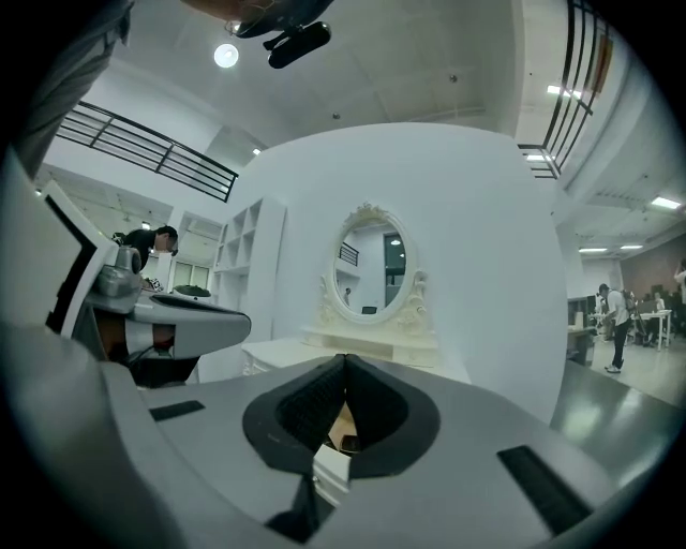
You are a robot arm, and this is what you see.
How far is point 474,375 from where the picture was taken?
~0.54 meters.

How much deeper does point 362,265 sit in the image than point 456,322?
~0.32 meters.

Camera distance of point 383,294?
~0.86 meters.

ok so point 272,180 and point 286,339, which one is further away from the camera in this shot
Point 272,180.

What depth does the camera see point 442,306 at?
~0.69 meters.

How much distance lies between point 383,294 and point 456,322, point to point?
~0.39 meters.

